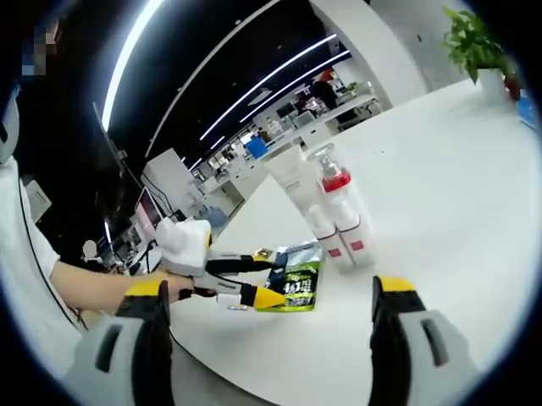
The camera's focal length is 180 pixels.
Q1. Give me the depth of point (296, 324). Use cm. Format: JSON
A1. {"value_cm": 20.4}

Q2. Is the distance from the camera to point (215, 176) smaller than the distance from the camera to point (259, 150)? Format: JSON
A2. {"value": false}

Q3. depth from camera for point (371, 270)
Use cm. Format: JSON
A3. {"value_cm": 20.3}

